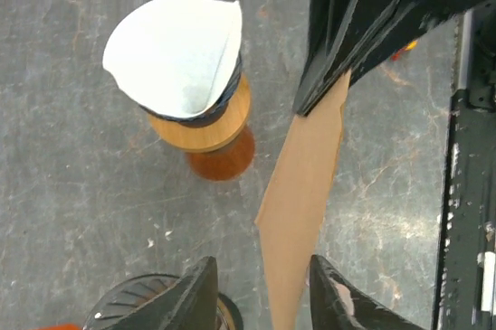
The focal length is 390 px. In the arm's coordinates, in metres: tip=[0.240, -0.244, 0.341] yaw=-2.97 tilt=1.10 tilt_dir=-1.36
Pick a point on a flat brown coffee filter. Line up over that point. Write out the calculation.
Flat brown coffee filter: at (302, 206)
Spot straight below the gripper: (289, 291)
Error right in the image ≈ 0.016 m
Error up in the image ≈ 0.035 m
Image right, in the arm's axes = (cos(yaw), sin(yaw)) = (cos(-2.97), sin(-2.97)) = (-0.985, -0.171)
Image up, in the arm's axes = (-sin(yaw), cos(yaw)) = (0.171, -0.985)
Move = error right × image right + error up × image up = 0.016 × (-0.985, -0.171) + 0.035 × (0.171, -0.985) = (-0.010, -0.037) m
Goal = tip + move = (0.240, -0.244) + (-0.010, -0.037) = (0.230, -0.281) m
Length of the move = √((-0.010)² + (-0.037)²) = 0.038 m
Lined up before the move (within 0.02 m)? 0.038 ≥ 0.02, so no
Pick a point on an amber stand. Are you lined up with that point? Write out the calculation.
Amber stand: at (210, 139)
Spot straight below the gripper: (289, 291)
Error right in the image ≈ -0.065 m
Error up in the image ≈ 0.134 m
Image right, in the arm's axes = (cos(yaw), sin(yaw)) = (cos(-2.97), sin(-2.97)) = (-0.985, -0.171)
Image up, in the arm's axes = (-sin(yaw), cos(yaw)) = (0.171, -0.985)
Move = error right × image right + error up × image up = -0.065 × (-0.985, -0.171) + 0.134 × (0.171, -0.985) = (0.087, -0.121) m
Goal = tip + move = (0.240, -0.244) + (0.087, -0.121) = (0.327, -0.365) m
Length of the move = √(0.087² + (-0.121)²) = 0.149 m
Lined up (within 0.02 m)? 0.149 ≥ 0.02, so no
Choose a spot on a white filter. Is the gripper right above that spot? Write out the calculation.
White filter: at (180, 56)
Spot straight below the gripper: (289, 291)
Error right in the image ≈ -0.080 m
Error up in the image ≈ 0.186 m
Image right, in the arm's axes = (cos(yaw), sin(yaw)) = (cos(-2.97), sin(-2.97)) = (-0.985, -0.171)
Image up, in the arm's axes = (-sin(yaw), cos(yaw)) = (0.171, -0.985)
Move = error right × image right + error up × image up = -0.080 × (-0.985, -0.171) + 0.186 × (0.171, -0.985) = (0.111, -0.170) m
Goal = tip + move = (0.240, -0.244) + (0.111, -0.170) = (0.351, -0.414) m
Length of the move = √(0.111² + (-0.170)²) = 0.203 m
Lined up (within 0.02 m)? 0.203 ≥ 0.02, so no
